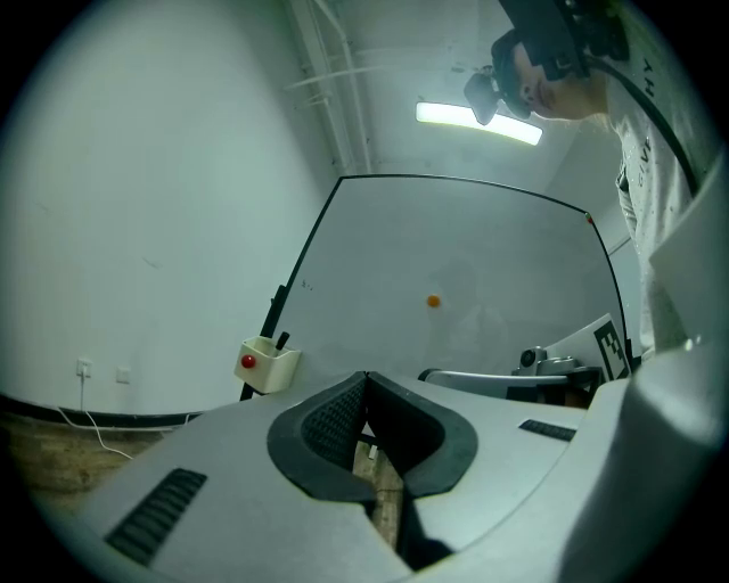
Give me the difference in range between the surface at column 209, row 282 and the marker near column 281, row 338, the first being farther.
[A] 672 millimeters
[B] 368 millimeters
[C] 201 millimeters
A
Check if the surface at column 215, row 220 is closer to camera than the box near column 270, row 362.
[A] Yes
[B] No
B
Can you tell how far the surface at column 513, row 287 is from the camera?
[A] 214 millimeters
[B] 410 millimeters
B
